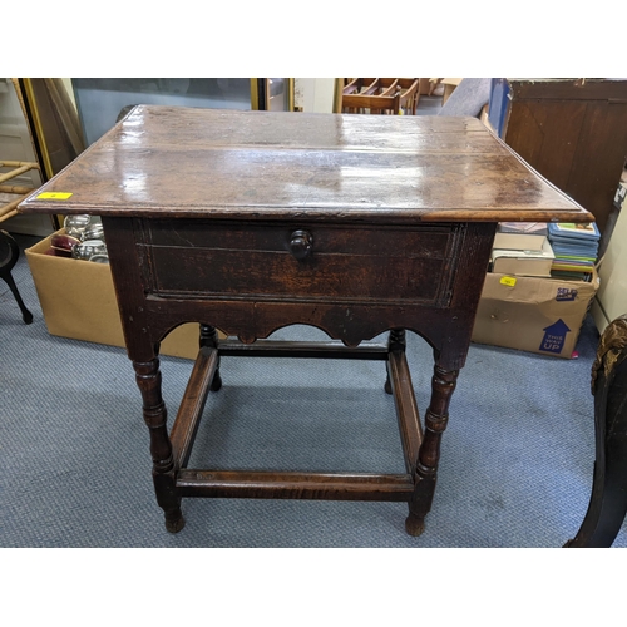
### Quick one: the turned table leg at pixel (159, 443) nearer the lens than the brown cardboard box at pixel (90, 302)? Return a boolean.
true

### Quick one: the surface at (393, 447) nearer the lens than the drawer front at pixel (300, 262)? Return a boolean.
false

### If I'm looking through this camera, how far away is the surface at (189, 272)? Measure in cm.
approximately 126 cm

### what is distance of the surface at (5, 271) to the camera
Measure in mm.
approximately 2155 mm

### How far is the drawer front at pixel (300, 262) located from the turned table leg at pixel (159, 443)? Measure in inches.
approximately 18 in

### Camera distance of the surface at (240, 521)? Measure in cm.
approximately 160 cm

